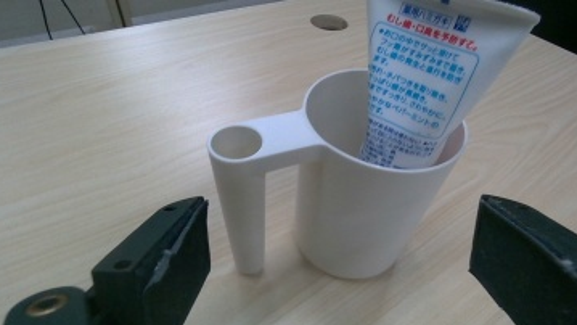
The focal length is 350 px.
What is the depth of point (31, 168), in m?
0.24
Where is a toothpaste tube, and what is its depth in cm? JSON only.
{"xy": [425, 73], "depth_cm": 12.7}
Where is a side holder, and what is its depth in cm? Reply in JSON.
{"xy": [240, 200], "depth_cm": 14.6}
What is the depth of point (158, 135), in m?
0.28
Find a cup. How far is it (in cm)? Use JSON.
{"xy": [368, 200], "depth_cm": 15.0}
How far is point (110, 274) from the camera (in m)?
0.06
